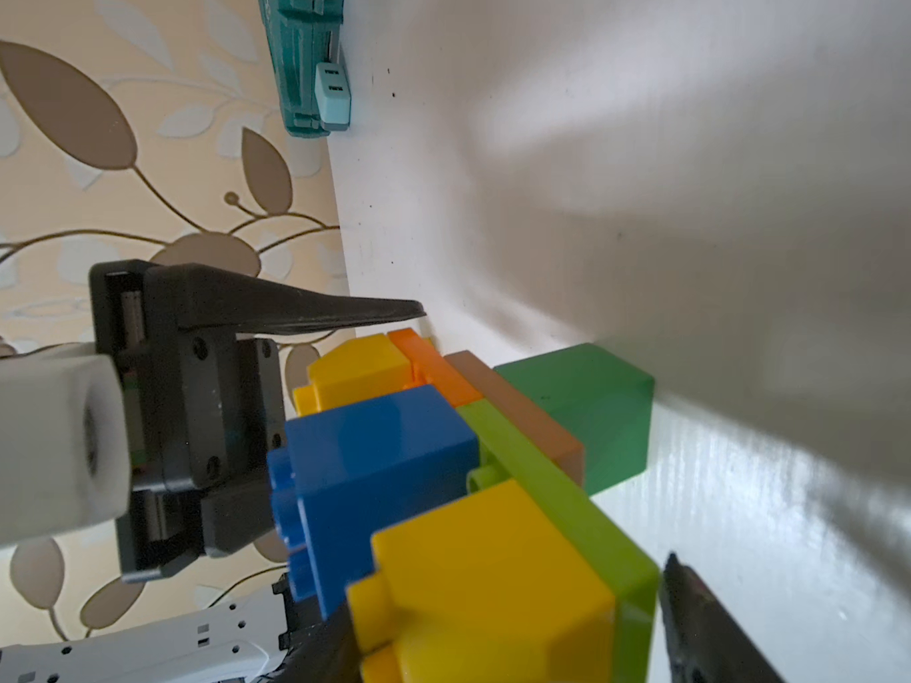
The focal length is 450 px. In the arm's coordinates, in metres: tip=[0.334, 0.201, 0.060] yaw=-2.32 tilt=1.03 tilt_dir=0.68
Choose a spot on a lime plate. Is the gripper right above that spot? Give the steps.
Lime plate: at (553, 498)
Going straight down, the gripper lands at: (700, 505)
Offset right in the image ≈ 0.004 m
Offset up in the image ≈ 0.025 m
Image right, in the arm's axes = (cos(yaw), sin(yaw)) = (cos(-2.32), sin(-2.32)) = (-0.681, -0.732)
Image up, in the arm's axes = (-sin(yaw), cos(yaw)) = (0.732, -0.681)
Move = offset right · image right + offset up · image up = 0.004 · (-0.681, -0.732) + 0.025 · (0.732, -0.681) = (0.016, -0.020) m
Target = tip + move = (0.334, 0.201) + (0.016, -0.020) = (0.350, 0.181) m
Length of the move = √(0.016² + (-0.020)²) = 0.026 m
Lined up (within 0.02 m)? 0.026 ≥ 0.02, so no
